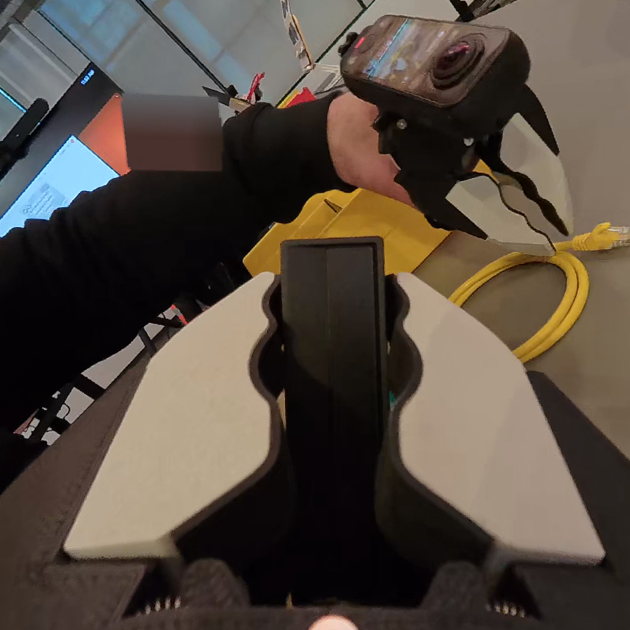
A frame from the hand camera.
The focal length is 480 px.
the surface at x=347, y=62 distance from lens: 28 centimeters
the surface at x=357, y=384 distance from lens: 11 centimeters
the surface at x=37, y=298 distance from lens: 44 centimeters
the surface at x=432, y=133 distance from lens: 28 centimeters
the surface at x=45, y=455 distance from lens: 8 centimeters
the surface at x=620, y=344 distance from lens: 26 centimeters
